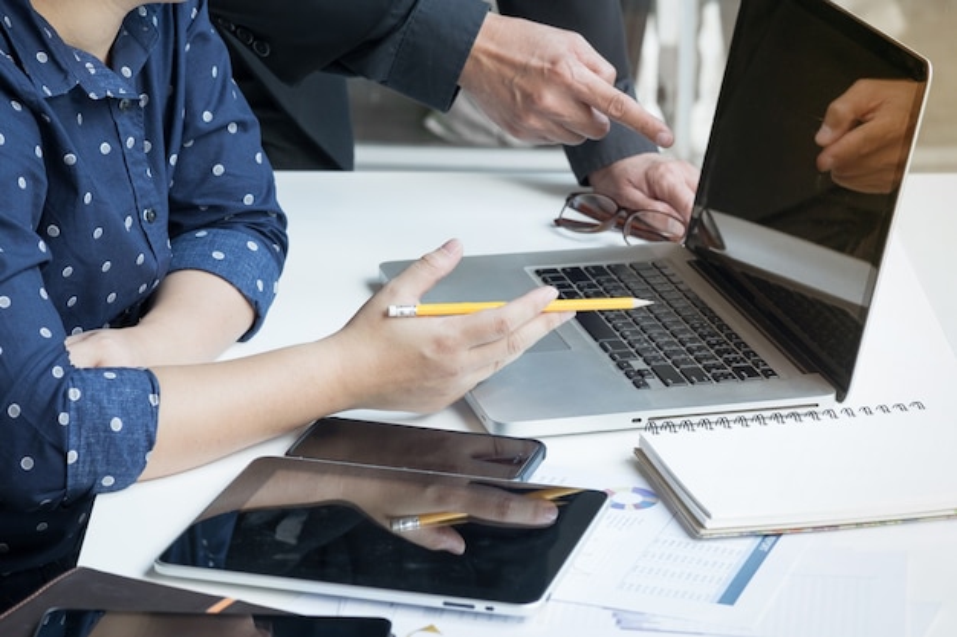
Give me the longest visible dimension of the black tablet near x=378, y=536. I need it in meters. 0.22m
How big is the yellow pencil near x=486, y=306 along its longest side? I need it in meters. 0.17m
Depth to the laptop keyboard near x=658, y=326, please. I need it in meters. 1.39m
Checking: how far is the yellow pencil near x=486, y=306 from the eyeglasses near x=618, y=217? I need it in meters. 0.39m
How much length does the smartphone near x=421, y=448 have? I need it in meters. 0.15m
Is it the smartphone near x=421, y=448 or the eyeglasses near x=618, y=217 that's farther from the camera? the eyeglasses
